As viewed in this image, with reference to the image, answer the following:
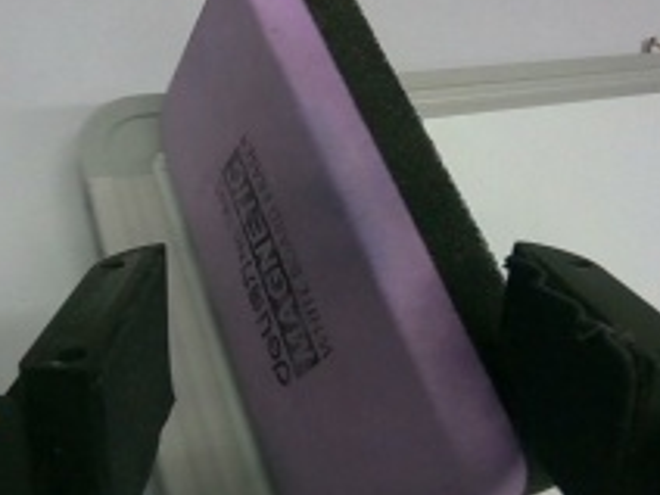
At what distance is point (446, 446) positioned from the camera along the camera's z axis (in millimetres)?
98

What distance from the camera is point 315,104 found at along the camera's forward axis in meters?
0.128

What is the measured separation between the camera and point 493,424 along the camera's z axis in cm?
8.9

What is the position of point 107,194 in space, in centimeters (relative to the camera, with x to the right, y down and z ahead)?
(-5.3, -1.3, 15.8)

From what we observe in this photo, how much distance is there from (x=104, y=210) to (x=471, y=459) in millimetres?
104

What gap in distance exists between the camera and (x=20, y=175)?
6.56 inches

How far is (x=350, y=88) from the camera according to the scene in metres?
0.121

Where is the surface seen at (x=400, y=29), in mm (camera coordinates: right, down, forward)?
(23, -75, 238)

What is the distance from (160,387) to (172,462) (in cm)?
4.1

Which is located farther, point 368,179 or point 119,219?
point 119,219

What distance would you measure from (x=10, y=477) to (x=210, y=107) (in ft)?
0.333

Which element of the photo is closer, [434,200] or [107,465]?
[107,465]

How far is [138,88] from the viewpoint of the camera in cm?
19.3

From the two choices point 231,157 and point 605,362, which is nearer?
point 605,362

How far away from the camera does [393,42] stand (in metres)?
0.233

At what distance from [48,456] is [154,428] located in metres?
0.022

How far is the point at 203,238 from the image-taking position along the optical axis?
15.3 centimetres

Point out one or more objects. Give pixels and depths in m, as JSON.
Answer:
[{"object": "eraser", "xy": [331, 259], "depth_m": 0.121}]
